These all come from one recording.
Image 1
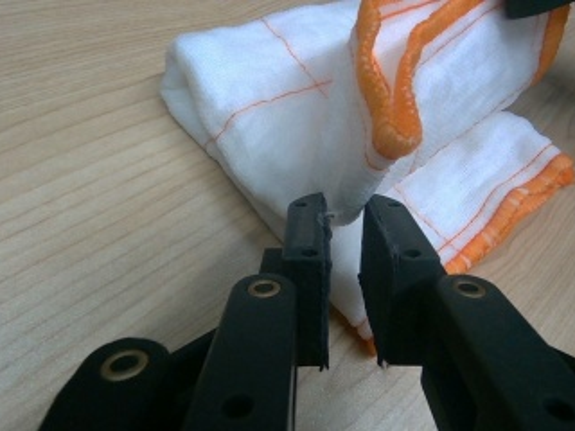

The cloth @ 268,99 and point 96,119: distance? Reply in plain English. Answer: Just about 61 mm.
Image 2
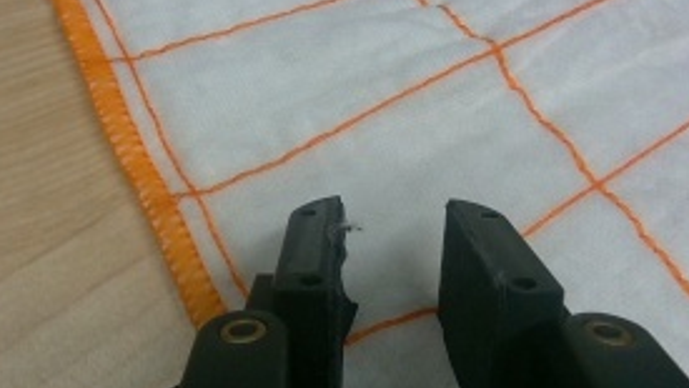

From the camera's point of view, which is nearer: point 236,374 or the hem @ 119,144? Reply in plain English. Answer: The nearer one is point 236,374.
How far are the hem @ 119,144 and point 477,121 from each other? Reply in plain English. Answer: Looks like 88 mm.
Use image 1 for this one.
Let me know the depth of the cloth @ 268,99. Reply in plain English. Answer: The cloth @ 268,99 sits about 132 mm away.
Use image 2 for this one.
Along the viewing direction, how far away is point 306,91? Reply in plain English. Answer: About 142 mm from the camera.
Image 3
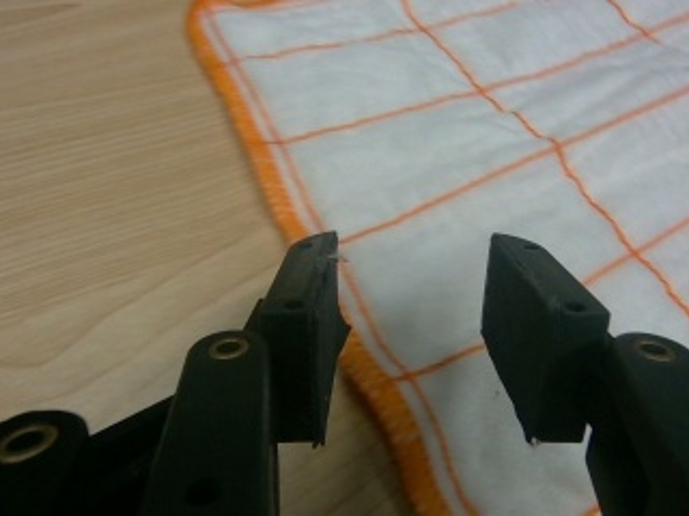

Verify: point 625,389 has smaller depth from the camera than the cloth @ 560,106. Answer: Yes
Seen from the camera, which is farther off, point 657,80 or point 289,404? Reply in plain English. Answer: Point 657,80, I'd say.
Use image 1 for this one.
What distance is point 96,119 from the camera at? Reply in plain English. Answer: Its depth is about 140 mm.
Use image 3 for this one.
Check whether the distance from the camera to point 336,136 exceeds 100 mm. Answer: Yes
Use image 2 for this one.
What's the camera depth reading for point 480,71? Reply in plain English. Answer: It's 150 mm away.
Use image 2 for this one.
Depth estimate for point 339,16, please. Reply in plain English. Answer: 158 mm.
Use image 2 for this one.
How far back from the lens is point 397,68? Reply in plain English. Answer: Point 397,68 sits about 148 mm away.
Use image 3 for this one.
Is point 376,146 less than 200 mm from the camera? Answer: Yes
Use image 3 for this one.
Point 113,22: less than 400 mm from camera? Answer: Yes
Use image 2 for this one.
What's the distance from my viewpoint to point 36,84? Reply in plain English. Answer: About 137 mm.
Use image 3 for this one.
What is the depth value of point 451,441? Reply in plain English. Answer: Looks like 111 mm.
